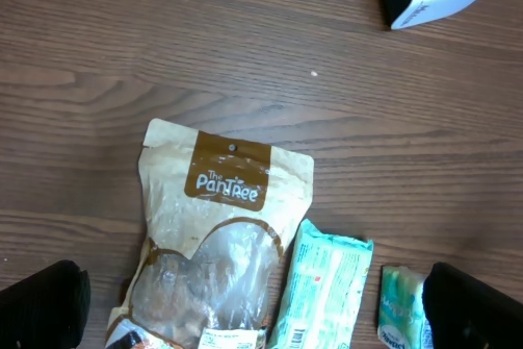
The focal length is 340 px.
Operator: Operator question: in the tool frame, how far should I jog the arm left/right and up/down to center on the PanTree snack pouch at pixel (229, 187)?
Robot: The gripper should go 1.4 cm to the left and 7.3 cm down.
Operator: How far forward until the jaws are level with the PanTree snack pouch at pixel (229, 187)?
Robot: Still 17.8 cm.
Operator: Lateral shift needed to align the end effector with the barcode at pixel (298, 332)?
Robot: Close to 4.9 cm to the right.
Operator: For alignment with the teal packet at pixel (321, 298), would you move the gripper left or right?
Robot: Should be right.
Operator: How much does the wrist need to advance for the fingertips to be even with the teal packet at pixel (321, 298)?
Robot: 15.1 cm more.
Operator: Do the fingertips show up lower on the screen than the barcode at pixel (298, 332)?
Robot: No.
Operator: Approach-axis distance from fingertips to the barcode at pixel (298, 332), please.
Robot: I'd say 13.4 cm.
